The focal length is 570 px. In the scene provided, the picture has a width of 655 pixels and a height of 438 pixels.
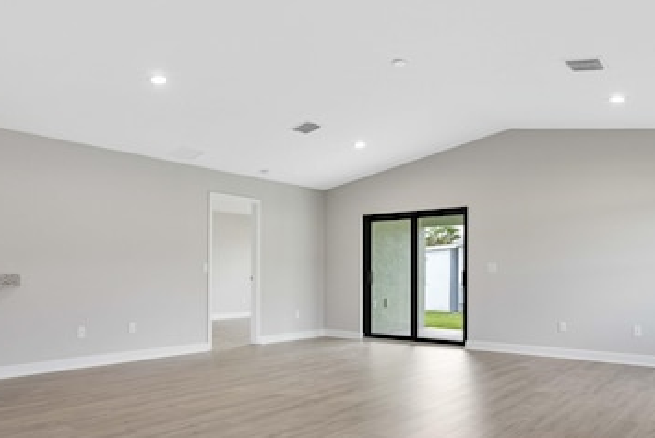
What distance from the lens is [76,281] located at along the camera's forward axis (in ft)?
20.7

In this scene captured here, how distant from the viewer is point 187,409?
4.38m

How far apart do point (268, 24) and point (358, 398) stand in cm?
306

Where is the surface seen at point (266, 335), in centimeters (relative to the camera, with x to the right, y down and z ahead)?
(-94, 181, 860)

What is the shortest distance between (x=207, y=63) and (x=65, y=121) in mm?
2002

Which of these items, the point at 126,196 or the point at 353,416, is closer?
the point at 353,416

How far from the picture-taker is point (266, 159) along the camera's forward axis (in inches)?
305

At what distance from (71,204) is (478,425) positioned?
16.1ft

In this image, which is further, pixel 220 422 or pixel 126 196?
pixel 126 196

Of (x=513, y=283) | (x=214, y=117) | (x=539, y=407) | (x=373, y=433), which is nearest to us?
(x=373, y=433)

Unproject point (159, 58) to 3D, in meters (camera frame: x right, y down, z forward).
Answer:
(-1.32, -1.24, 4.59)

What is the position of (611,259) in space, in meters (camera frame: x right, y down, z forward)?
(3.43, 0.51, 6.82)

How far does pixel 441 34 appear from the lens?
438 cm

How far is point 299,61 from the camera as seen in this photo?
15.9 ft

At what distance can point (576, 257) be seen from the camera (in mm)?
7072

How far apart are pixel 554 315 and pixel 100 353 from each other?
559 cm

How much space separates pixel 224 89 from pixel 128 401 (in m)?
2.88

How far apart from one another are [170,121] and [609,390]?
507 centimetres

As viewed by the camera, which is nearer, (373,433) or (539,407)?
(373,433)

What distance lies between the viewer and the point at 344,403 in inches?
180

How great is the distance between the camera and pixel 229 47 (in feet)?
14.7

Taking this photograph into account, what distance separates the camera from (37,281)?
5.98 metres

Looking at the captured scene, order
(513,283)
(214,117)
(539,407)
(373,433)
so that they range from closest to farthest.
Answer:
(373,433) → (539,407) → (214,117) → (513,283)
